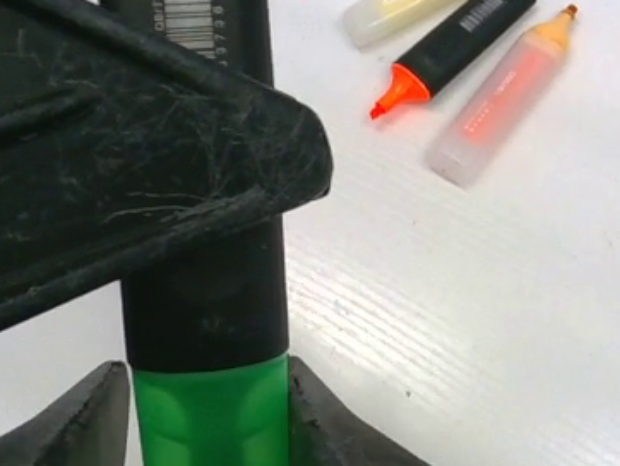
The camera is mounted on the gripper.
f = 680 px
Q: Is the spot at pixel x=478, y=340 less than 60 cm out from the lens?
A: Yes
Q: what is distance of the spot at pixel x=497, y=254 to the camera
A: 32.6 cm
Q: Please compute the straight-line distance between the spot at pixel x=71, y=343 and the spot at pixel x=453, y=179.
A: 21.3 cm
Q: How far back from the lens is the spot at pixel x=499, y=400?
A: 30.4 cm
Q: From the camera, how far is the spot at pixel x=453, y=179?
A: 33.8 cm
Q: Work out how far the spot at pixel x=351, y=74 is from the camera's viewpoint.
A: 37.1 cm
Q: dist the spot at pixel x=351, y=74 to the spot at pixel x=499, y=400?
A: 18.1 cm
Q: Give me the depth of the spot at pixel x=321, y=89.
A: 37.1 cm
